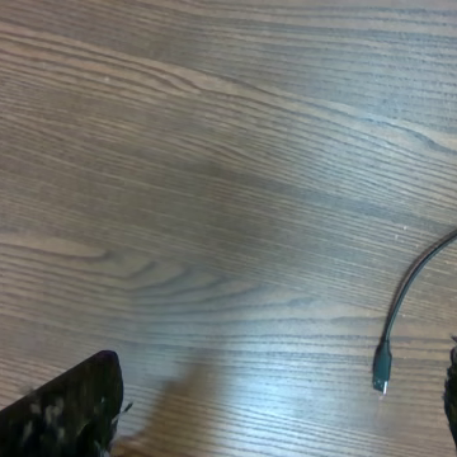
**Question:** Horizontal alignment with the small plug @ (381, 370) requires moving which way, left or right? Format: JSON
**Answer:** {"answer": "right"}

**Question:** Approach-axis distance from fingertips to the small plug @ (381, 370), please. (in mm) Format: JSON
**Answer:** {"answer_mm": 213}

